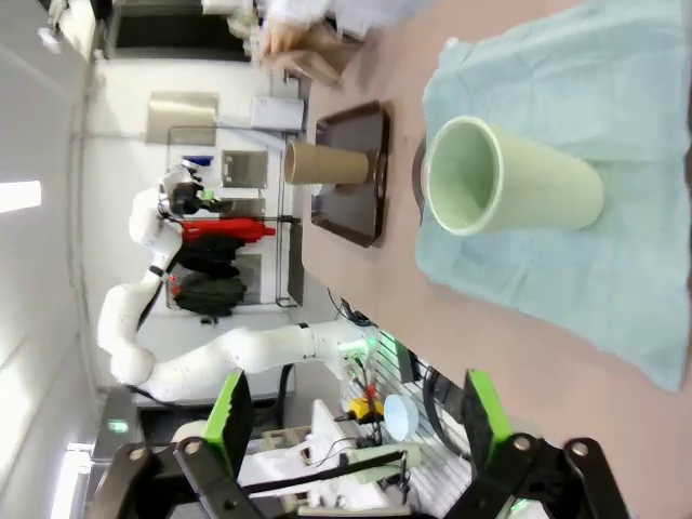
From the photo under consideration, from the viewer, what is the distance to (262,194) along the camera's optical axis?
4.317m

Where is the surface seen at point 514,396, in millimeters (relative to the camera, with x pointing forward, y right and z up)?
(438, 201, -157)

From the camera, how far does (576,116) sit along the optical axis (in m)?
0.327

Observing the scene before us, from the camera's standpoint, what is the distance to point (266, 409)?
18.340 feet

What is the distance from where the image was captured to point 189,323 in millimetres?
4272

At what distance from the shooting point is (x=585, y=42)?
0.289 m

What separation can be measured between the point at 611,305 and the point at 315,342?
85.9 cm

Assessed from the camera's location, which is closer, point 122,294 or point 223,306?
point 122,294

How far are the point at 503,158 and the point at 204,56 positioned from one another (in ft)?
14.750

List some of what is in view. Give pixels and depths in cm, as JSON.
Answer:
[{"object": "pale green tumbler", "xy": [515, 193], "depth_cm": 24.9}]

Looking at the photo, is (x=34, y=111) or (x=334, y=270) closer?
(x=334, y=270)

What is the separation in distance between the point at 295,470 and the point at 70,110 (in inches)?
156.67

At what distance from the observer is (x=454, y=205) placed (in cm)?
31.8

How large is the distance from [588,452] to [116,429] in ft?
15.266

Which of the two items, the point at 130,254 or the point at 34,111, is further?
the point at 130,254

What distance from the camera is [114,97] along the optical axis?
3.447 m

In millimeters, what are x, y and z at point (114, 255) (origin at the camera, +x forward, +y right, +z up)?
(3809, -2623, 148)

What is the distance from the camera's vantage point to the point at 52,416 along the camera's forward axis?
254.9 cm
